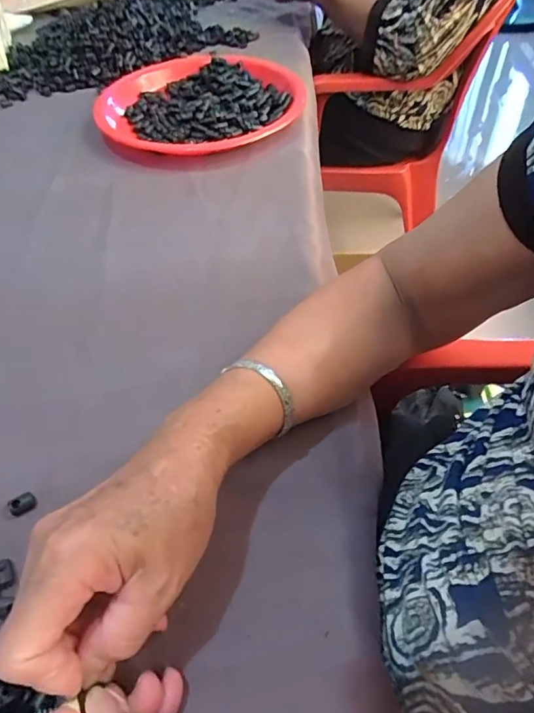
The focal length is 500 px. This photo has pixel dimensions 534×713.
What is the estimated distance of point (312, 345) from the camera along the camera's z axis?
318 mm

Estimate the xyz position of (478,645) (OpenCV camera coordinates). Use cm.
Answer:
(10.5, 14.3, 24.8)

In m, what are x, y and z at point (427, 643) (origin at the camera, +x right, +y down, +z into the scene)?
(0.087, 0.156, 0.272)

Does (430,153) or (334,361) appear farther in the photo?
(430,153)

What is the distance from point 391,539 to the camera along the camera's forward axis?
0.34m

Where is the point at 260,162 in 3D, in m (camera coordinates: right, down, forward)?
(-0.008, -0.220, 0.574)

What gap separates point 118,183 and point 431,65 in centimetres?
49.2

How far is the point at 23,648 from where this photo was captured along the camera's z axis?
0.646 ft

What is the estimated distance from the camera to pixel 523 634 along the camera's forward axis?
238 millimetres

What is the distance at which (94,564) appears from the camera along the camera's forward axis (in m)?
0.21

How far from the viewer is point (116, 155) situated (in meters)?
0.59

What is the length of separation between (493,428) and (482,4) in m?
0.66

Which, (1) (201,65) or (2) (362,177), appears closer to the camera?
(1) (201,65)

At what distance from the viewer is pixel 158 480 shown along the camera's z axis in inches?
9.51

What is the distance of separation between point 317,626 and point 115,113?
62.2 centimetres

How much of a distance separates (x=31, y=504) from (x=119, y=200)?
1.141ft

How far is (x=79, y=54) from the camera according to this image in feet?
2.43

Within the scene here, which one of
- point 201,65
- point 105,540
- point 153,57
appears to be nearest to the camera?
point 105,540

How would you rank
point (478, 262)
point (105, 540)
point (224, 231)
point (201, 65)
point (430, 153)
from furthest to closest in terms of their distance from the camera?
point (430, 153)
point (201, 65)
point (224, 231)
point (478, 262)
point (105, 540)

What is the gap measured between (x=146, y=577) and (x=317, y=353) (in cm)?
16.2

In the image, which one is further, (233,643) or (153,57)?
(153,57)

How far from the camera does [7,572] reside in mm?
294

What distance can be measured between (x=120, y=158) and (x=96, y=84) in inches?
9.38
